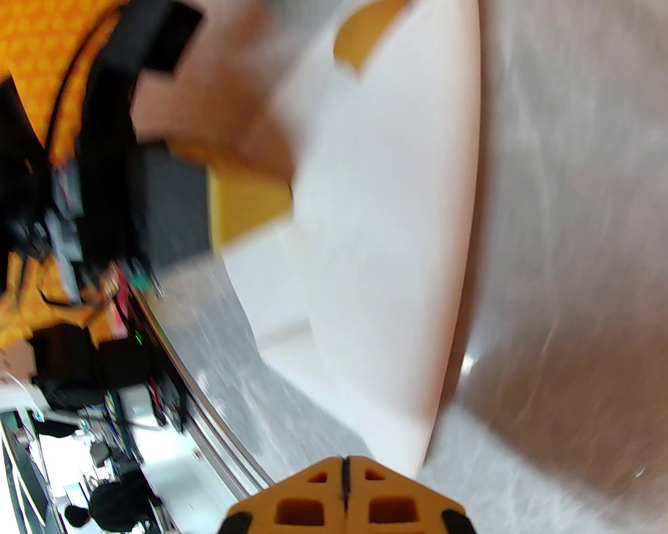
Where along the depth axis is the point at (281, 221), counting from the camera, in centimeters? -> 16.1 cm or so.
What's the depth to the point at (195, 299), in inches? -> It's roughly 9.5 in from the lens.
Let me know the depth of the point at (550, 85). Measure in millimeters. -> I'd say 74 mm.
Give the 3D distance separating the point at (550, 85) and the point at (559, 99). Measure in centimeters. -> My estimate is 0.5 cm.
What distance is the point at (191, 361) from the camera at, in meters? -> About 0.265 m from the camera.
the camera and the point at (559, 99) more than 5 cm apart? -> yes
